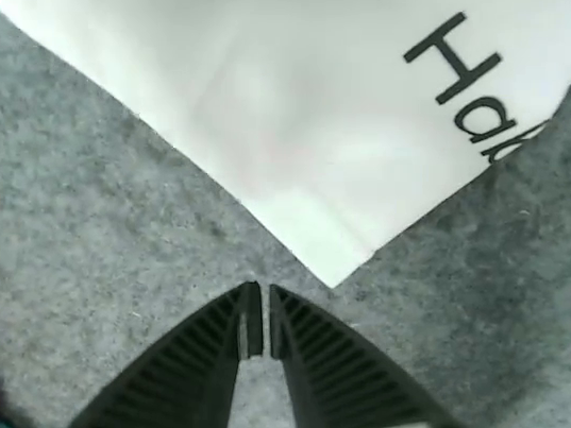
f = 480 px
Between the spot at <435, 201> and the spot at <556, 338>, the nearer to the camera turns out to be the spot at <435, 201>.
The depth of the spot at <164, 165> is 16 centimetres.
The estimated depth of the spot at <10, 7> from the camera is 13 centimetres.
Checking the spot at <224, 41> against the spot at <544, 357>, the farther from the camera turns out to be the spot at <544, 357>.
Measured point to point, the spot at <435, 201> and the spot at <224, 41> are 9 centimetres apart.
